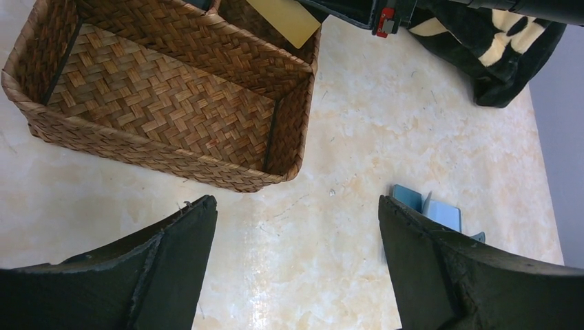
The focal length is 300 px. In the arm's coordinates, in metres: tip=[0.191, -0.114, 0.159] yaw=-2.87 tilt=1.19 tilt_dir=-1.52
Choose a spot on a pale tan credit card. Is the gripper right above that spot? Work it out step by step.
Pale tan credit card: pixel (284, 13)
Where the gripper would land: (218, 222)
Error right in the image ≈ 0.017 m
Error up in the image ≈ 0.166 m
Image right, in the arm's axes = (cos(yaw), sin(yaw)) = (cos(-2.87), sin(-2.87)) = (-0.963, -0.268)
Image up, in the arm's axes = (-sin(yaw), cos(yaw)) = (0.268, -0.963)
Move = error right · image right + error up · image up = 0.017 · (-0.963, -0.268) + 0.166 · (0.268, -0.963) = (0.028, -0.164) m
New position = tip + move = (0.191, -0.114) + (0.028, -0.164) = (0.219, -0.278) m
Length of the move = √(0.028² + (-0.164)²) = 0.166 m
Lined up (within 0.02 m)? 0.166 ≥ 0.02, so no
